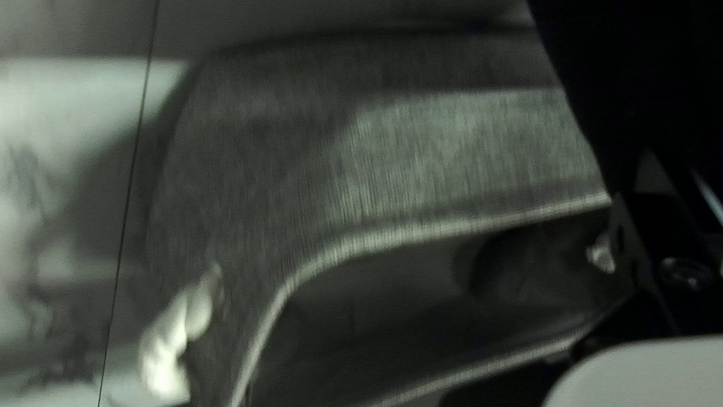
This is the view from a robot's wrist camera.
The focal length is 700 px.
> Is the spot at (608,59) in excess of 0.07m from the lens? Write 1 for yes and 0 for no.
1
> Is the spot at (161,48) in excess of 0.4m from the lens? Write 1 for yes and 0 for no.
0
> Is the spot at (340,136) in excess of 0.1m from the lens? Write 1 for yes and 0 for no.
1
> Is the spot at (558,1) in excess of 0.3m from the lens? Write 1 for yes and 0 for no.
0
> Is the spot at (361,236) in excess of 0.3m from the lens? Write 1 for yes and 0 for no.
0
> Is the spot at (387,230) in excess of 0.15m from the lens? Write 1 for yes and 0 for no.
1
